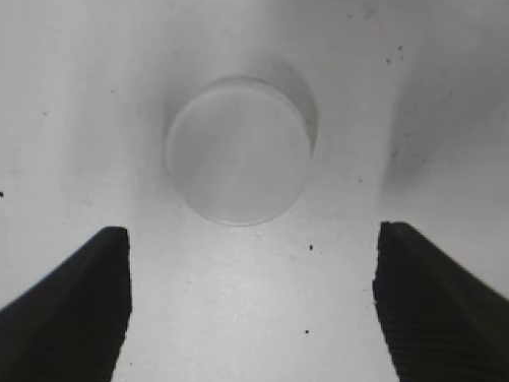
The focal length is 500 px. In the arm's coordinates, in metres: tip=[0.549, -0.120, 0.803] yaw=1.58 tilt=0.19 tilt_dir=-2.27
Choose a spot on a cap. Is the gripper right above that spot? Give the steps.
Cap: at (240, 150)
Going straight down, the gripper lands at: (263, 225)
Error right in the picture ≈ -0.007 m
Error up in the picture ≈ 0.020 m
Picture right, in the arm's axes = (cos(yaw), sin(yaw)) = (cos(1.58), sin(1.58)) = (-0.009, 1.000)
Picture up, in the arm's axes = (-sin(yaw), cos(yaw)) = (-1.000, -0.009)
Move = error right × picture right + error up × picture up = -0.007 × (-0.009, 1.000) + 0.020 × (-1.000, -0.009) = (-0.020, -0.007) m
New position = tip + move = (0.549, -0.120) + (-0.020, -0.007) = (0.529, -0.127) m
Length of the move = √((-0.020)² + (-0.007)²) = 0.021 m
Lined up (within 0.02 m)? 0.021 ≥ 0.02, so no
